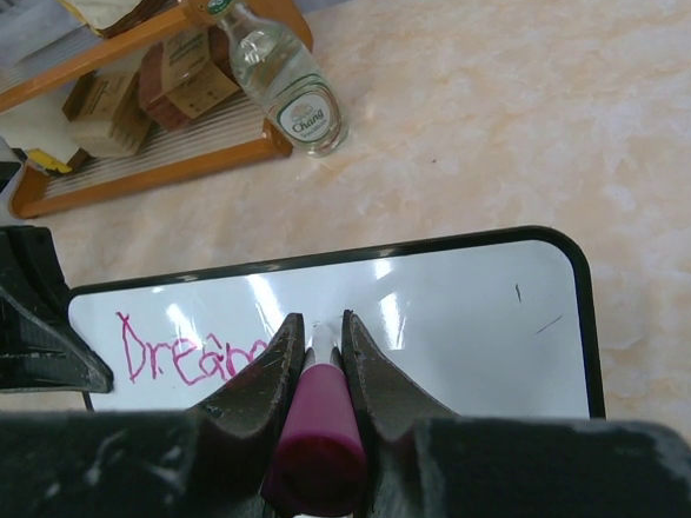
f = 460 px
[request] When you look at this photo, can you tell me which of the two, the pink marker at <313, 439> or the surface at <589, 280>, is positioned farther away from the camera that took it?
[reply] surface at <589, 280>
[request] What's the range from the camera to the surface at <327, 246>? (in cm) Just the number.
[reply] 41
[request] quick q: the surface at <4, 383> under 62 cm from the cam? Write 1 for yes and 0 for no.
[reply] 1
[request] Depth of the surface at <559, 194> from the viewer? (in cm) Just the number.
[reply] 33
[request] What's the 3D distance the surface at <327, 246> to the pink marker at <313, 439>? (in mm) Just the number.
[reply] 344
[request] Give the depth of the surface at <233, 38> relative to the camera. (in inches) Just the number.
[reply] 15
